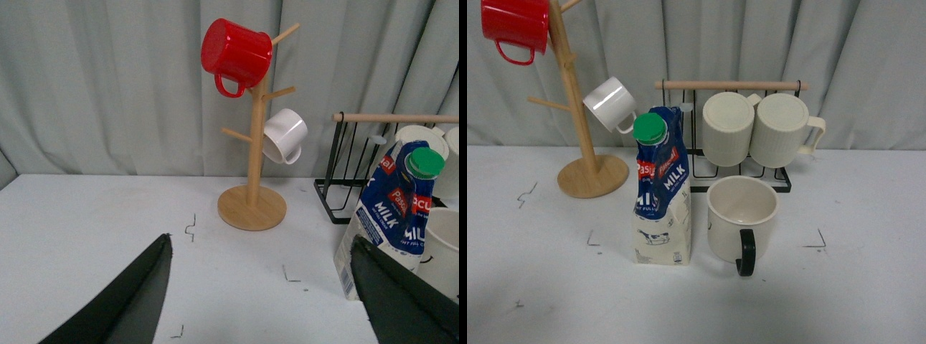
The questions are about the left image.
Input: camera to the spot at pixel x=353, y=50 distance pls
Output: 0.475 m
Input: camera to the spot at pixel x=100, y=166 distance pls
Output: 0.603 m
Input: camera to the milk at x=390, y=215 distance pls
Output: 0.330 m
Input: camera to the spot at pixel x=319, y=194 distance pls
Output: 0.565 m
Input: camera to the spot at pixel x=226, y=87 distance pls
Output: 0.431 m
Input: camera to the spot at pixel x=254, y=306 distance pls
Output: 0.362 m
